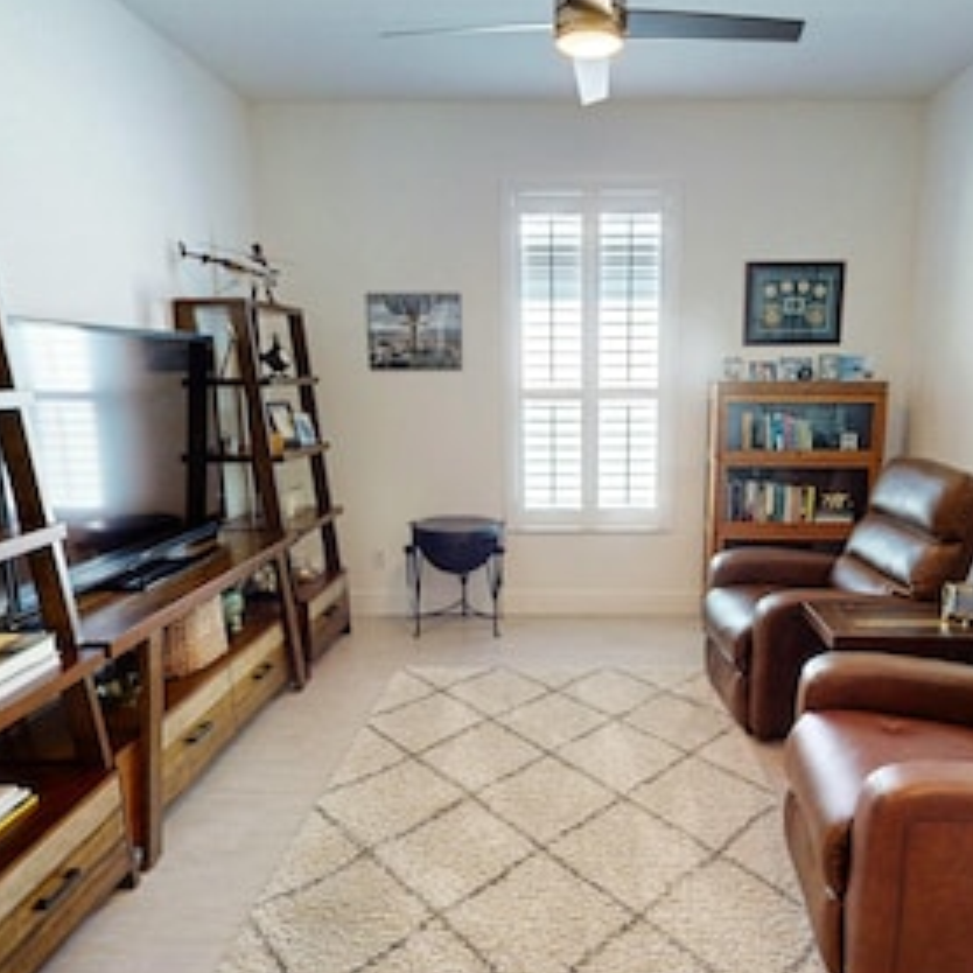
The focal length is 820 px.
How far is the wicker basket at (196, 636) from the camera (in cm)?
291.4
